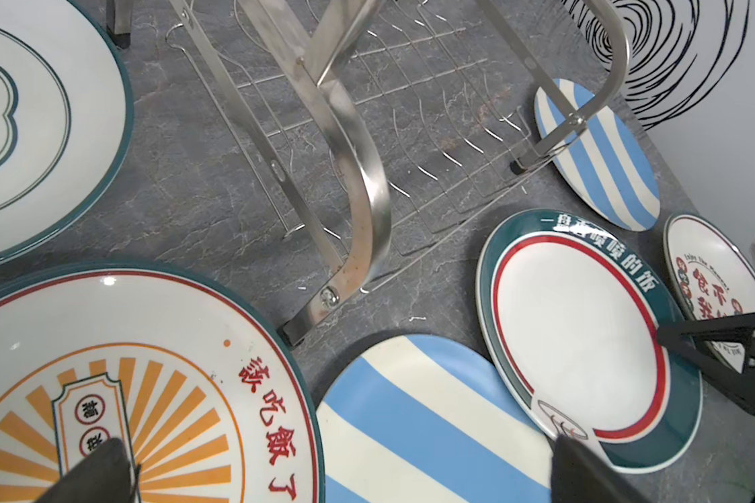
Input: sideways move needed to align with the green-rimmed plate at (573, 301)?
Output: Estimate: 8in right.
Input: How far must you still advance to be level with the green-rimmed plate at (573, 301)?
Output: Approximately 10in.
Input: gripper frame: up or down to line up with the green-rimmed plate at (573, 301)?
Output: It's down.
